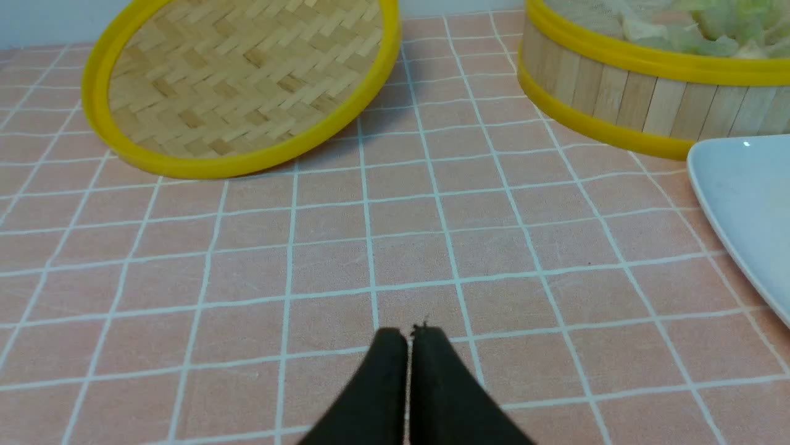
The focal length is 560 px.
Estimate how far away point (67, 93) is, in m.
0.483
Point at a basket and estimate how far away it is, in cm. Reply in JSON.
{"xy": [648, 99], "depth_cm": 37.2}
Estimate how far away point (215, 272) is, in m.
0.321
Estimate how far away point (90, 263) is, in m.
0.328
